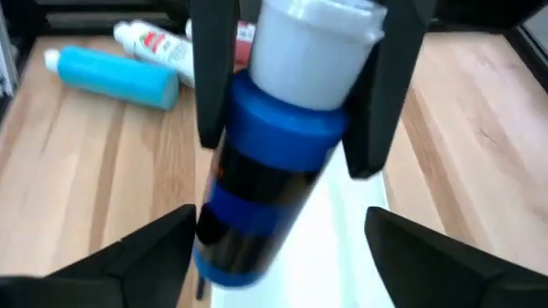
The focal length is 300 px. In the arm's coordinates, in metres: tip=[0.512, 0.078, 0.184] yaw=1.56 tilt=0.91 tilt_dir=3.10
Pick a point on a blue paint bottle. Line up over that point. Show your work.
Blue paint bottle: at (264, 157)
Spot straight below the gripper: (282, 217)
Gap right in the picture ~ -0.009 m
Gap up in the picture ~ -0.002 m
Picture right, in the arm's axes = (cos(yaw), sin(yaw)) = (cos(1.56), sin(1.56)) = (0.011, 1.000)
Picture up, in the arm's axes = (-sin(yaw), cos(yaw)) = (-1.000, 0.011)
Move = gap right * picture right + gap up * picture up = -0.009 * (0.011, 1.000) + (-0.002) * (-1.000, 0.011) = (0.002, -0.009) m
New position = tip + move = (0.512, 0.078) + (0.002, -0.009) = (0.514, 0.069) m
Distance to move = sqrt(0.002**2 + (-0.009)**2) = 0.009 m
Already lined up (within 0.02 m)? 0.009 < 0.02, so yes
